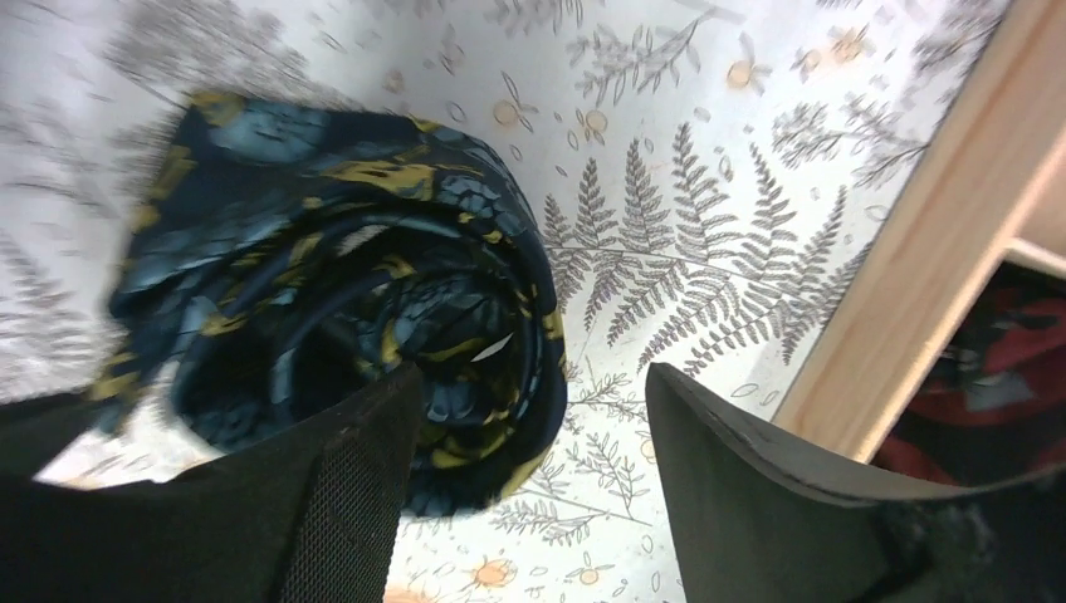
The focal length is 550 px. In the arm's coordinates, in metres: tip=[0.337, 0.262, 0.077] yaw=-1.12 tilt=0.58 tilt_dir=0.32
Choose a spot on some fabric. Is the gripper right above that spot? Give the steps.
Fabric: pixel (245, 298)
Going straight down, the gripper lands at: (529, 340)
Gap right in the image: about -0.082 m
Gap up in the image: about 0.019 m
Image right, in the arm's axes = (cos(yaw), sin(yaw)) = (cos(-1.12), sin(-1.12)) = (0.436, -0.900)
Image up, in the arm's axes = (-sin(yaw), cos(yaw)) = (0.900, 0.436)
Move = gap right * image right + gap up * image up = -0.082 * (0.436, -0.900) + 0.019 * (0.900, 0.436) = (-0.019, 0.082) m
Goal = tip + move = (0.337, 0.262) + (-0.019, 0.082) = (0.318, 0.344) m
Distance to move = sqrt((-0.019)^2 + 0.082^2) = 0.084 m
Lined up (within 0.02 m)? 0.084 >= 0.02, so no
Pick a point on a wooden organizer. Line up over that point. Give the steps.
Wooden organizer: pixel (974, 219)
Going straight down, the gripper lands at: (529, 340)
Gap right in the image: about 0.155 m
Gap up in the image: about 0.035 m
Image right, in the arm's axes = (cos(yaw), sin(yaw)) = (cos(-1.12), sin(-1.12)) = (0.436, -0.900)
Image up, in the arm's axes = (-sin(yaw), cos(yaw)) = (0.900, 0.436)
Move = gap right * image right + gap up * image up = 0.155 * (0.436, -0.900) + 0.035 * (0.900, 0.436) = (0.099, -0.124) m
Goal = tip + move = (0.337, 0.262) + (0.099, -0.124) = (0.436, 0.138) m
Distance to move = sqrt(0.099^2 + (-0.124)^2) = 0.159 m
Lined up to begin with (within 0.02 m)? 0.159 >= 0.02, so no
